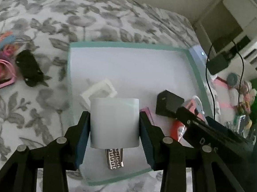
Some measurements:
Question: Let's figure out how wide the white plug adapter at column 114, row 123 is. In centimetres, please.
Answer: 4.0 centimetres

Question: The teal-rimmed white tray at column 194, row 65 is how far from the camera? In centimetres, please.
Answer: 30.7 centimetres

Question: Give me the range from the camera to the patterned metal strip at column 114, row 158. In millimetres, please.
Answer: 181 millimetres

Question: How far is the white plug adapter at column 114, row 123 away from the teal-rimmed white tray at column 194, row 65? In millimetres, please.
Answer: 300 millimetres

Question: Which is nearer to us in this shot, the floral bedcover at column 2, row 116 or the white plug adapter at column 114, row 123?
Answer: the white plug adapter

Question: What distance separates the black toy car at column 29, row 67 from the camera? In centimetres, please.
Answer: 19.7 centimetres

